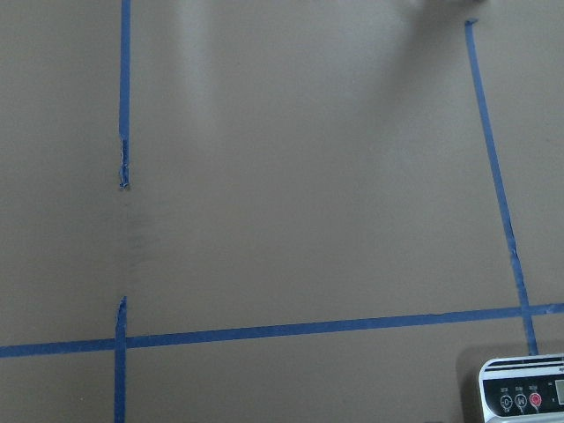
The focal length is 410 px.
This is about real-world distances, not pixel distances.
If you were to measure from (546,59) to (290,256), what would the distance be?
0.400m

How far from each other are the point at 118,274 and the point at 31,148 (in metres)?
0.157

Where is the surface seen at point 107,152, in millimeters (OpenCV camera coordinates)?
(-178, -62, 416)

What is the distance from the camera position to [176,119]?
432mm

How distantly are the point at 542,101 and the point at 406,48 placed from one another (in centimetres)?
17.3

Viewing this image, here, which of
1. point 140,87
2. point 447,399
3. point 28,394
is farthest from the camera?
point 140,87

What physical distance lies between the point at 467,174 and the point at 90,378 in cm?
43.0

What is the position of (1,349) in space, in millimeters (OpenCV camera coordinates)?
(-252, 122, 366)

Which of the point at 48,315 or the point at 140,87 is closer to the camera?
the point at 48,315

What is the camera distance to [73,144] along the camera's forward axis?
41.5cm

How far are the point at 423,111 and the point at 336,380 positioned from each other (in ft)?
0.997

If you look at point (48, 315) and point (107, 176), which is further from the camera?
point (107, 176)

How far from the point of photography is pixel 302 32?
0.472 meters

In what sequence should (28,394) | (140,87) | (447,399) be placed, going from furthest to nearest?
1. (140,87)
2. (447,399)
3. (28,394)

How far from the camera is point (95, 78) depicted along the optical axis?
43.3 centimetres

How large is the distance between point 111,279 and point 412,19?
0.446m

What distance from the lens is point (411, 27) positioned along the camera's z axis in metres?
0.488

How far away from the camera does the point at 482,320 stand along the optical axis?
41.5 centimetres

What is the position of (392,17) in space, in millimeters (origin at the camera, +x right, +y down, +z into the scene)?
(131, -235, 488)

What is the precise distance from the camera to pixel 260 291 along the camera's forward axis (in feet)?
1.314

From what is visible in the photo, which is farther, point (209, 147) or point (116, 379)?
point (209, 147)

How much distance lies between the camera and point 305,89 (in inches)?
17.95

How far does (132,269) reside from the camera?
39.3 cm
